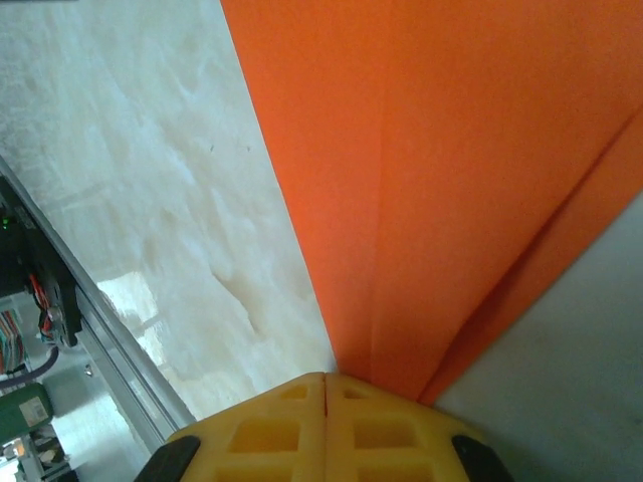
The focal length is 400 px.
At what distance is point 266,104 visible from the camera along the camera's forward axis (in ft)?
0.279

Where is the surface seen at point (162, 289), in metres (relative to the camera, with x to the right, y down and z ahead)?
(-0.063, 0.018, 0.155)

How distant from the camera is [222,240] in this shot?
11.3cm

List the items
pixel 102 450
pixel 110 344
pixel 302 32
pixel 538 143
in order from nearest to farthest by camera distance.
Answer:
pixel 538 143
pixel 302 32
pixel 110 344
pixel 102 450

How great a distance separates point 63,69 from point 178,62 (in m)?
0.104

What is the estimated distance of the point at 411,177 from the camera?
0.223ft

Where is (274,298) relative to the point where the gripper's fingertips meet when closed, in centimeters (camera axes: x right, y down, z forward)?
(-1.3, -2.2, 0.8)

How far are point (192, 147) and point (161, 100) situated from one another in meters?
0.020

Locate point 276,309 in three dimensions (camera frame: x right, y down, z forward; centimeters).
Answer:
(-1.2, 1.7, 10.2)

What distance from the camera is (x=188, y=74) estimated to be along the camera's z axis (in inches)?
4.06

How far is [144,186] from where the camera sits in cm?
14.2

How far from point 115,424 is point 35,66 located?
24.7 cm

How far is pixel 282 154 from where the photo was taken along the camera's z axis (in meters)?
0.086

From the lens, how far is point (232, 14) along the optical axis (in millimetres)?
84

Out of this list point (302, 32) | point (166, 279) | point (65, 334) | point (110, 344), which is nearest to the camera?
point (302, 32)

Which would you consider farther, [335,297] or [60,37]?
[60,37]

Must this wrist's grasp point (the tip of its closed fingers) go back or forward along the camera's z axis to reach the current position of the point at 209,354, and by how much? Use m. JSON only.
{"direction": "forward", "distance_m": 0.047}

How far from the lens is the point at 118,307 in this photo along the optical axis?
8.21 inches

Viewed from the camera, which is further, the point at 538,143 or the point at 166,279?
the point at 166,279

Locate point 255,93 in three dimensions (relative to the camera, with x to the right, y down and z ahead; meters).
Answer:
(-0.014, -0.033, 0.086)

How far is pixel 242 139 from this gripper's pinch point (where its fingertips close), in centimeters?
6.4

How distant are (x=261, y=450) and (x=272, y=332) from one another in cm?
3.7

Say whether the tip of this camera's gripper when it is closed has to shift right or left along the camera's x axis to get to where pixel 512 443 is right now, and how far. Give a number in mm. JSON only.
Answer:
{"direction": "right", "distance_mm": 31}

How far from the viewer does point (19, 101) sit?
24.8 centimetres

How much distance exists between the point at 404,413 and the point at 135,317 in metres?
0.160

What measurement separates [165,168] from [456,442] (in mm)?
112

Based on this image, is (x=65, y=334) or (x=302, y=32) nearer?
(x=302, y=32)
